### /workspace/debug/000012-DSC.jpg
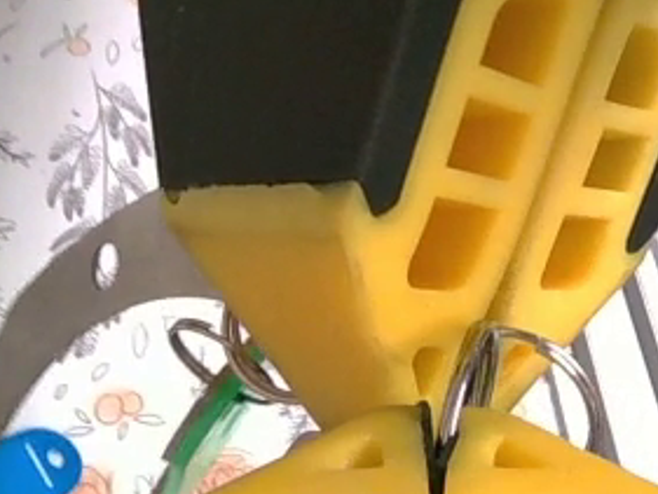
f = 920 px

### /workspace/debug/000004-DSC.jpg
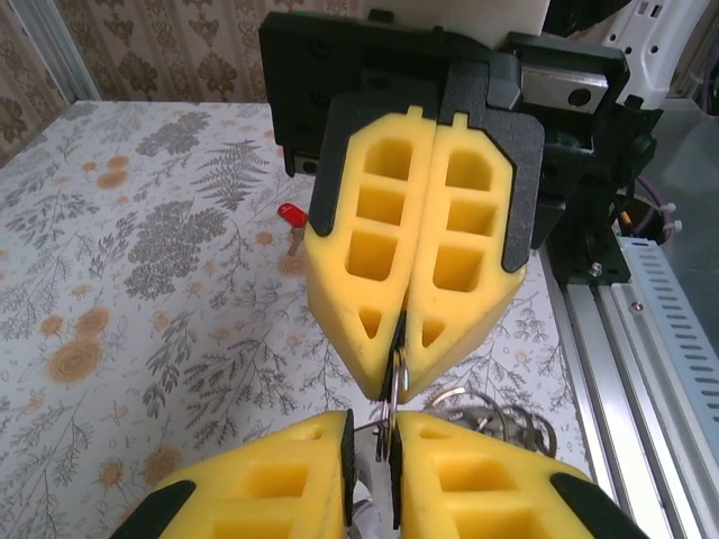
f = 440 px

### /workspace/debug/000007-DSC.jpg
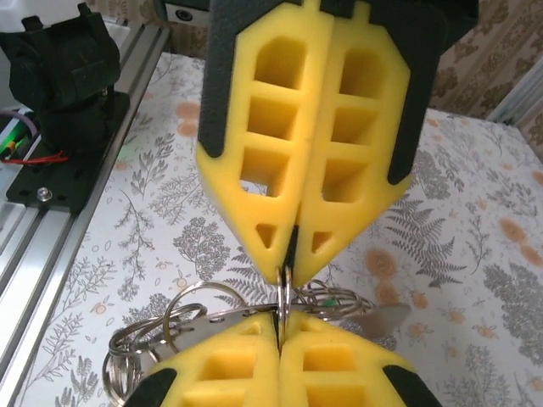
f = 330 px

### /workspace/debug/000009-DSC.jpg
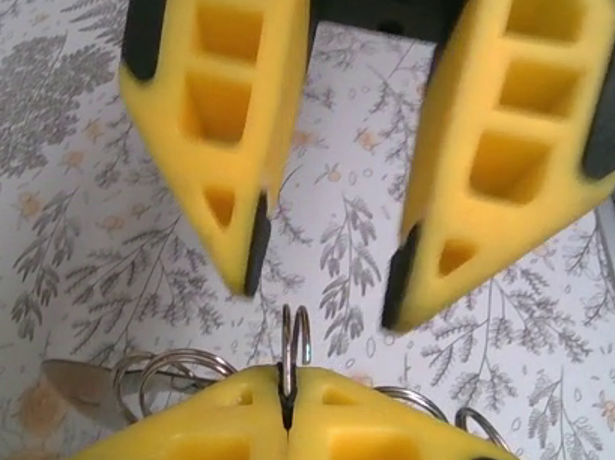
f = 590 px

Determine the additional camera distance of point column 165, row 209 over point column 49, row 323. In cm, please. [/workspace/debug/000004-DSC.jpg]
11.2

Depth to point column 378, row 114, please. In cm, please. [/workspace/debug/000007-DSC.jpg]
7.6

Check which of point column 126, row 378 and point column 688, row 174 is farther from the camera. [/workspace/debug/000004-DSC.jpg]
point column 688, row 174

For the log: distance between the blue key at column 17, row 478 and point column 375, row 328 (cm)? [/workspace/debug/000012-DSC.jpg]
19.9

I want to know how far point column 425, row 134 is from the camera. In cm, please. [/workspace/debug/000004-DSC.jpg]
10.6

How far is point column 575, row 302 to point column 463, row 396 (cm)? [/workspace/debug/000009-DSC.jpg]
8.8

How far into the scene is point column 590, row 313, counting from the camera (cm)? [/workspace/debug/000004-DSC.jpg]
40.8

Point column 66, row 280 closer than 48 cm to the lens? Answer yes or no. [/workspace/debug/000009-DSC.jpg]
Yes

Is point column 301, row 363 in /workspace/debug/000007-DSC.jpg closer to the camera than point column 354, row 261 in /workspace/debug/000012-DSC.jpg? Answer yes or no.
Yes

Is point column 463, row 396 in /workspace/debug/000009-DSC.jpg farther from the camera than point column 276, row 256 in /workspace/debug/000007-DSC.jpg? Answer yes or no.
Yes

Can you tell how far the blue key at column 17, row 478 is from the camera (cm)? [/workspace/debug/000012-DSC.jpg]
26.4

